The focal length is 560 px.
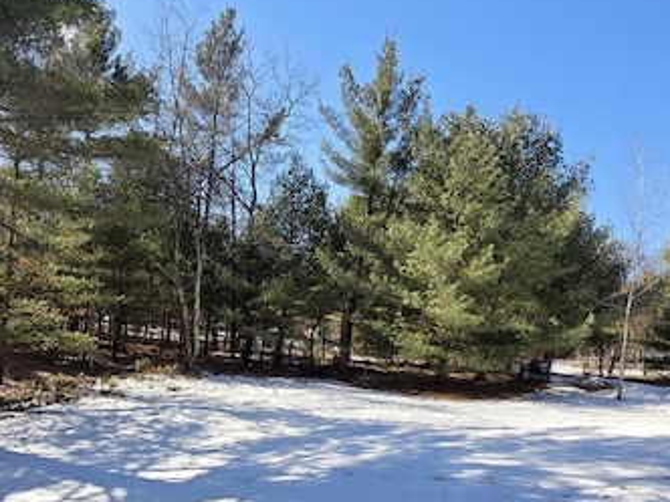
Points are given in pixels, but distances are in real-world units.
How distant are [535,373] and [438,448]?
17465mm

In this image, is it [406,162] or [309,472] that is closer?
[309,472]

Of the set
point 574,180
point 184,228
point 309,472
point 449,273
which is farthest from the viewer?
point 574,180

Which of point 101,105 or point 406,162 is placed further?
point 406,162

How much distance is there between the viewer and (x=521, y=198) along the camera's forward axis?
18.7 metres

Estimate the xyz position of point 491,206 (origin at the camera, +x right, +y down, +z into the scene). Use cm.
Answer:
(424, -110, 1634)

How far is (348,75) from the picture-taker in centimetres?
2080

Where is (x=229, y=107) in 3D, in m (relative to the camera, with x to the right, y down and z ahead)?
(-3.36, -4.32, 18.19)

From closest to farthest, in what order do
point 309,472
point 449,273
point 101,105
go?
1. point 309,472
2. point 101,105
3. point 449,273

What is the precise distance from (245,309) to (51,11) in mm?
12615

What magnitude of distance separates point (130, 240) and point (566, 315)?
13.8 metres

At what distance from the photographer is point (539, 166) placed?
71.9 ft

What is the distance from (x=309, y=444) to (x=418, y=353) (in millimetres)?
8442

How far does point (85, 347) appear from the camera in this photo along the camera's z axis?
1142 centimetres

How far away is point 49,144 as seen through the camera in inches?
327

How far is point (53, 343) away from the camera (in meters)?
11.3

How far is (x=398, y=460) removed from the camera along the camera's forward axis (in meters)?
6.48

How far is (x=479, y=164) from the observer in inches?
650

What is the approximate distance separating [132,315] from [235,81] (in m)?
10.8

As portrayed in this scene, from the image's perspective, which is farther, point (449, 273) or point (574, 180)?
point (574, 180)

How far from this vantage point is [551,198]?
69.0ft

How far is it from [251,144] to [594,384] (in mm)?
14419

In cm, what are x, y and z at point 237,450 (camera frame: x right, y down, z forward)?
(-140, 285, 758)
